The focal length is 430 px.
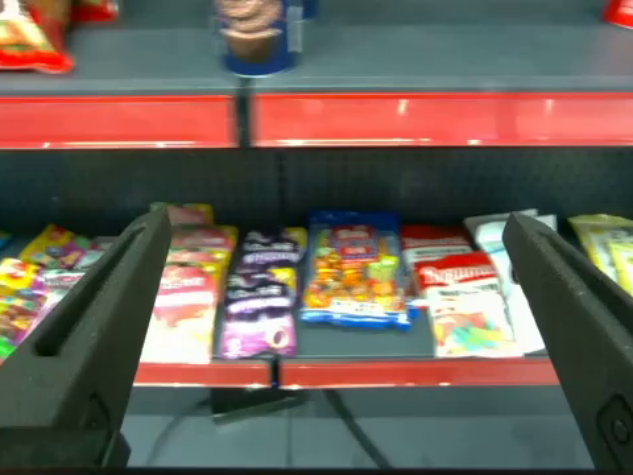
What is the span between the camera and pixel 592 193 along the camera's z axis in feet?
2.556

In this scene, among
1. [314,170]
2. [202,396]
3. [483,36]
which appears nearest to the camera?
[483,36]

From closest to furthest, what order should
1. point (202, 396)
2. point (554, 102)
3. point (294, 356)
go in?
point (554, 102) → point (294, 356) → point (202, 396)

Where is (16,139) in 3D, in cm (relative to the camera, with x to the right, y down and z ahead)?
(-23.9, -7.8, 34.0)

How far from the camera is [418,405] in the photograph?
0.952 meters

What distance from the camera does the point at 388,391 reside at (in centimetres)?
96.9

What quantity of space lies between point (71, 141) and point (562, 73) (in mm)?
392

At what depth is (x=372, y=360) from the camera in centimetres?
61.3

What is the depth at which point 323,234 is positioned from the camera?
733 mm

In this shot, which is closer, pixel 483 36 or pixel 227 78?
pixel 227 78

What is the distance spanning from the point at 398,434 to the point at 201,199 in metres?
0.633

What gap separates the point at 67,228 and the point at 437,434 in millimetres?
849

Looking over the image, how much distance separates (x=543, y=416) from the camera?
37.39 inches

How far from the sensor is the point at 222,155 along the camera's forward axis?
2.332ft

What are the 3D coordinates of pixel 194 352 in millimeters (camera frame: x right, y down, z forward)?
(-173, 164, 606)

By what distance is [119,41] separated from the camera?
0.401m

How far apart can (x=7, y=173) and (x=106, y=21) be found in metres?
0.430

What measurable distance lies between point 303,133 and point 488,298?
444 millimetres

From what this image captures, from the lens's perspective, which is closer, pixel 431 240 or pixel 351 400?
pixel 431 240

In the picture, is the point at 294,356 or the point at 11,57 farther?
the point at 294,356

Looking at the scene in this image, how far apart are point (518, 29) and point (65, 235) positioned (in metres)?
0.749

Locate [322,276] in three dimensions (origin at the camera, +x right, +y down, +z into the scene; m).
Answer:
(0.009, 0.062, 0.674)

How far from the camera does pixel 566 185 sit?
30.10 inches
